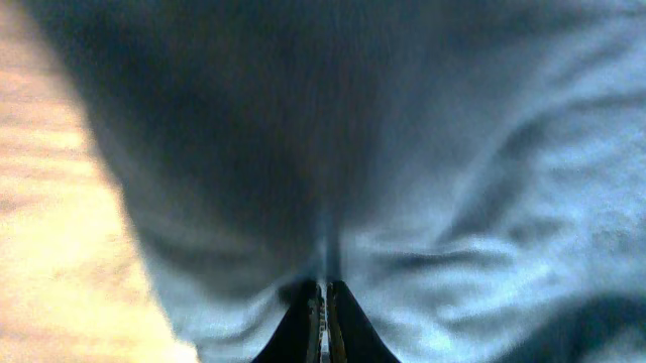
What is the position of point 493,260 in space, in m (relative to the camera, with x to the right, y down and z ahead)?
(0.052, 0.024, 0.100)

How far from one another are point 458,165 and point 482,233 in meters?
0.02

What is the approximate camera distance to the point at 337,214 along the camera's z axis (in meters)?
0.09

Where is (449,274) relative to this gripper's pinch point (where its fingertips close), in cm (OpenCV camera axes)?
(4.0, -0.5, 0.6)

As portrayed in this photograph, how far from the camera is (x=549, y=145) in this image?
3.54 inches

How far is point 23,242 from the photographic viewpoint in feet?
0.34

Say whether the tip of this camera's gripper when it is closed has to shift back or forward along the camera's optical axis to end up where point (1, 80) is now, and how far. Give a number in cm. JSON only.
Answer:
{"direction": "back", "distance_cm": 1.8}

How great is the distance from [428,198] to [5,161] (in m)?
0.12

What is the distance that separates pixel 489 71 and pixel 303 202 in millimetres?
58

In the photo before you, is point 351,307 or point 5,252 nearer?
point 351,307

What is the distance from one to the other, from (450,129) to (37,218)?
0.12 metres

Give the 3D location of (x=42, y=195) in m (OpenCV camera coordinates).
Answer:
(-0.083, 0.004, 0.095)

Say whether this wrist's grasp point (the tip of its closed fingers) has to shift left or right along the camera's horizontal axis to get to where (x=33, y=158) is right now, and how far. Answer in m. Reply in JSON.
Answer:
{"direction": "left", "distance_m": 0.079}

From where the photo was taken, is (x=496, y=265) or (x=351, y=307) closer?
(x=351, y=307)

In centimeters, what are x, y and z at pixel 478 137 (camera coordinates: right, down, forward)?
(4.2, -1.2, 8.9)

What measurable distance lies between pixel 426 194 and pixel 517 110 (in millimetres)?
32

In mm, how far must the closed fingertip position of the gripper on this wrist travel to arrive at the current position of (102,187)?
73

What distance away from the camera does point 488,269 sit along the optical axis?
0.10 m

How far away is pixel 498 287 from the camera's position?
4.06 inches

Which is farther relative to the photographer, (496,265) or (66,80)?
(496,265)

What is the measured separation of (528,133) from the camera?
0.09 meters

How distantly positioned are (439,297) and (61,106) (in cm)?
11.9

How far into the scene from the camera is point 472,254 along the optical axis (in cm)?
10.0

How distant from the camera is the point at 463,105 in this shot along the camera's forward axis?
85 millimetres

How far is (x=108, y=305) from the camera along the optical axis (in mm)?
122
